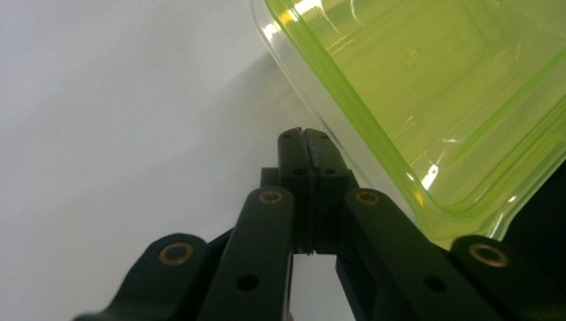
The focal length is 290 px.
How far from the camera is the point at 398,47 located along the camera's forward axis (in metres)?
0.16

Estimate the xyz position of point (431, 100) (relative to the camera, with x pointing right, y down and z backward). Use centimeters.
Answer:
(8.5, -3.4, -16.4)

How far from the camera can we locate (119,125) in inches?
4.42

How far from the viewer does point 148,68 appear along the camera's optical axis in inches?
4.60

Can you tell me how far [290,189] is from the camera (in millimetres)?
84

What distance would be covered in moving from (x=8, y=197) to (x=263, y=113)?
9.8 cm

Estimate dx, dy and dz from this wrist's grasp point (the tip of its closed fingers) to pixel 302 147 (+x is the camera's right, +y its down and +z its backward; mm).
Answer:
(2, 0, 8)

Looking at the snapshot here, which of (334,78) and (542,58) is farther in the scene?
(542,58)

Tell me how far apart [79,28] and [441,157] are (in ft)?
0.61

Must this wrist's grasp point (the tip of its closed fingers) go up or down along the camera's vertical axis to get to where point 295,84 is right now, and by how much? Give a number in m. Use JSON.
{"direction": "up", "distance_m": 0.028}

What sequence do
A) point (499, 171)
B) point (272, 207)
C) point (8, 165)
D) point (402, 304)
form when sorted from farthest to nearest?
point (499, 171)
point (8, 165)
point (272, 207)
point (402, 304)

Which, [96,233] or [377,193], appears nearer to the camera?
[377,193]

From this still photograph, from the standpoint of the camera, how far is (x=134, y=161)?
112 mm

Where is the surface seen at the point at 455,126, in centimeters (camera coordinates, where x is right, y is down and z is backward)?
(10.1, -2.0, -16.8)

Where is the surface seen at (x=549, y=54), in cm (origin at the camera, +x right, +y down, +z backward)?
(17.1, -6.9, -18.6)

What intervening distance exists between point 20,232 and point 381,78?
0.17 m

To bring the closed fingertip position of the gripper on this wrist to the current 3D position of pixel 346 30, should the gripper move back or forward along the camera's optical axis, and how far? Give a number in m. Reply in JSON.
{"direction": "forward", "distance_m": 0.036}

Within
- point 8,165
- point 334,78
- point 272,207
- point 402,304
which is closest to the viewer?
point 402,304

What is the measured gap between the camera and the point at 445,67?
16.6cm

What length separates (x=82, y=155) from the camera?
108mm

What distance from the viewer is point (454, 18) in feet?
0.55

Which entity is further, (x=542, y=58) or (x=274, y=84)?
(x=542, y=58)

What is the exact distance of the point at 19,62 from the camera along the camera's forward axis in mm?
106

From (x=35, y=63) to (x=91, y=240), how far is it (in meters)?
0.07

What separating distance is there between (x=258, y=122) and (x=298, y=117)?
18 millimetres

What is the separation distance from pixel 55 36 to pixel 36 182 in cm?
5.6

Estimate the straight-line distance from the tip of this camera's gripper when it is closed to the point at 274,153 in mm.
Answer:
19
